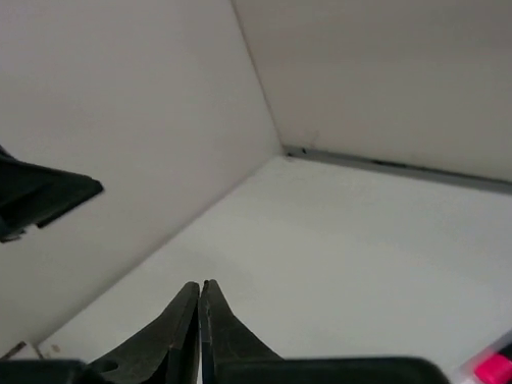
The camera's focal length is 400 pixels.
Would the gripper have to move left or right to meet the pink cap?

right

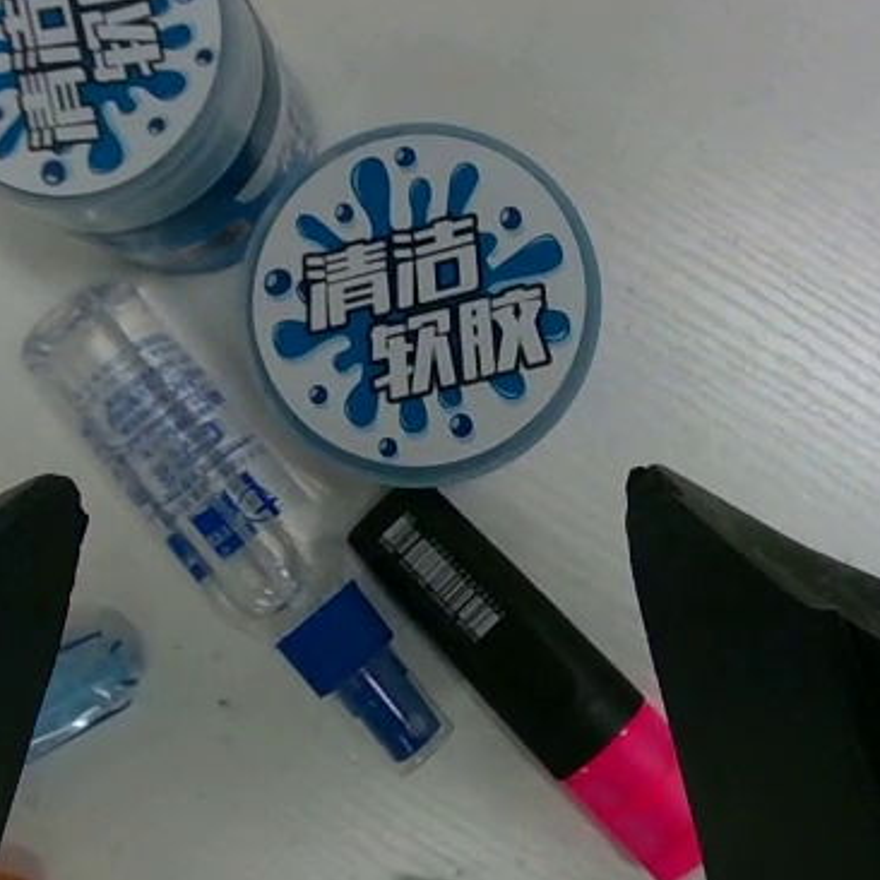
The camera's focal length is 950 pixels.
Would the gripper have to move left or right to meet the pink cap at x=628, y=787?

right

